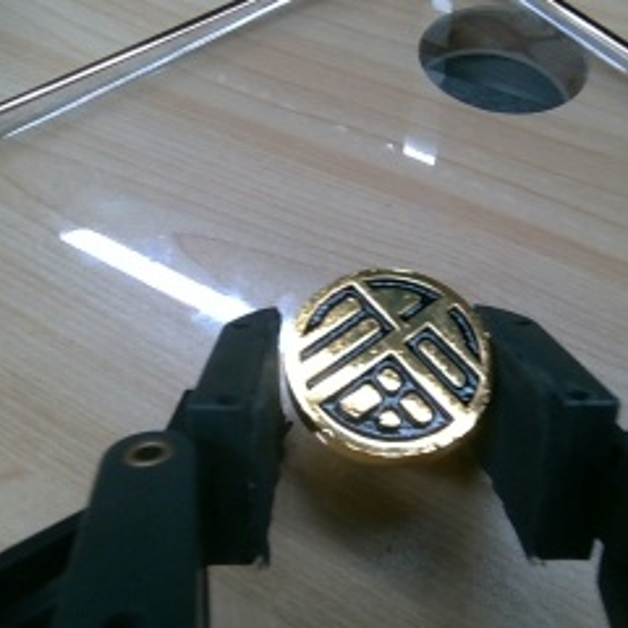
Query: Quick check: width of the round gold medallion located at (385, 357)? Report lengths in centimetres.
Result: 2.9 centimetres.
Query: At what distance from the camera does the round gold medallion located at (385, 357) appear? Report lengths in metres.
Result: 0.081 metres.
